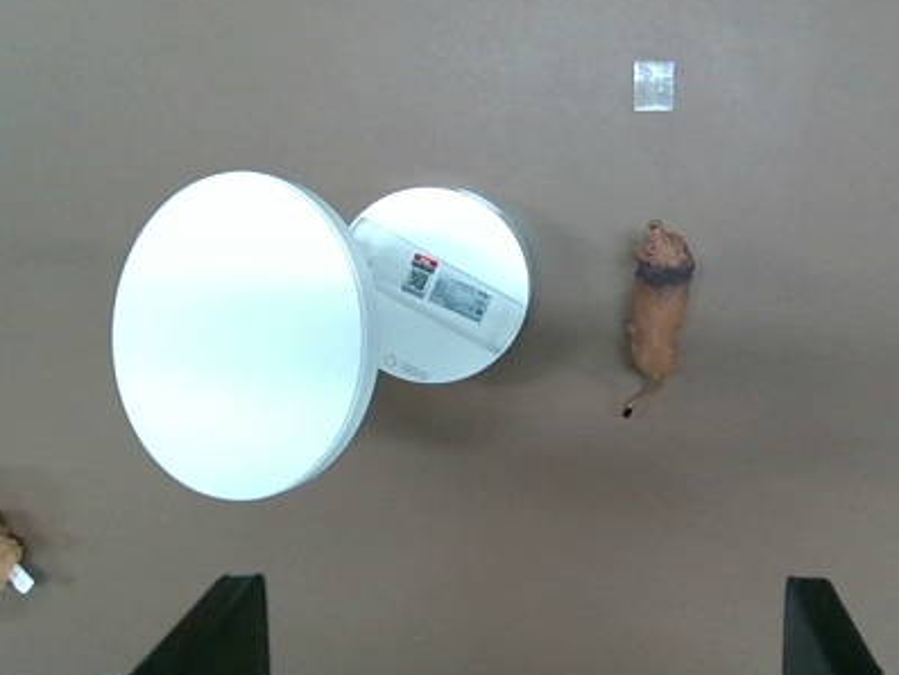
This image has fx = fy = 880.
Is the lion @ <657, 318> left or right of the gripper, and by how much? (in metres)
right by 0.051 m

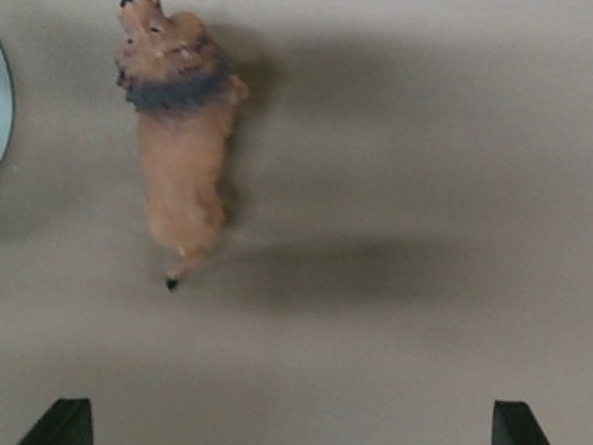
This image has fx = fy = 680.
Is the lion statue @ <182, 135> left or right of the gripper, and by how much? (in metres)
left by 0.039 m

